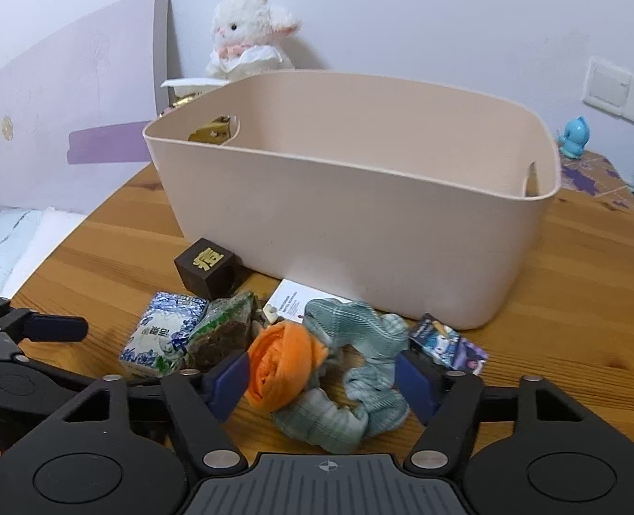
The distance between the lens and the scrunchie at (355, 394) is 176 mm.
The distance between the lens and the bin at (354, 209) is 178 mm.
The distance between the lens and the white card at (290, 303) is 236 mm.
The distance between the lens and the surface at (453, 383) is 88 mm.
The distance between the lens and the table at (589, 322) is 219 mm.
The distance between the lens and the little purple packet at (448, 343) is 194 mm.
